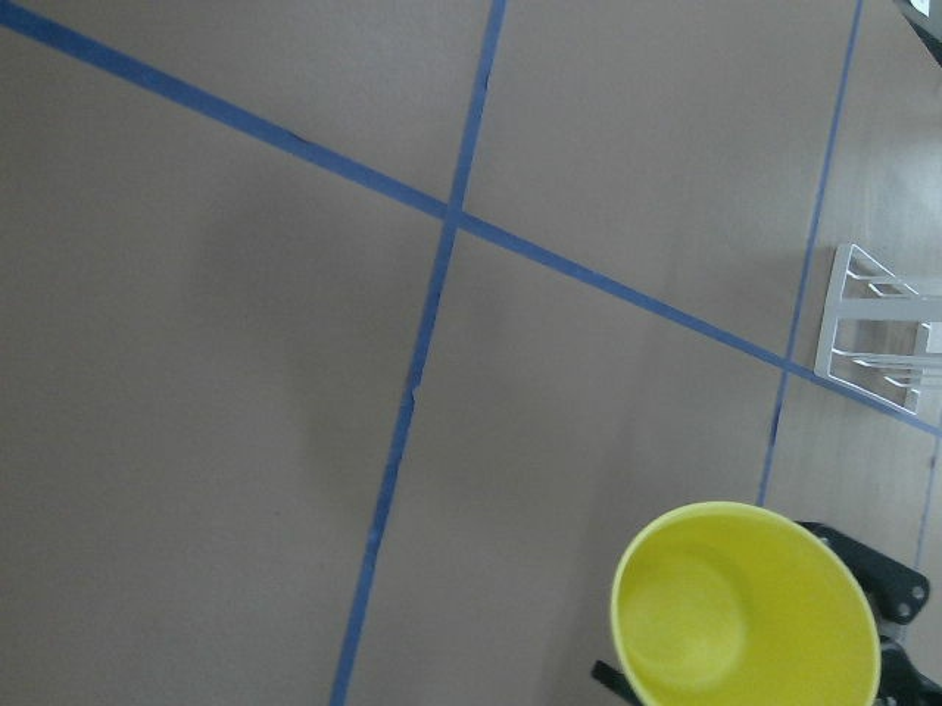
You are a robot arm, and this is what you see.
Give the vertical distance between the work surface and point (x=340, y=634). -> 0.0 cm
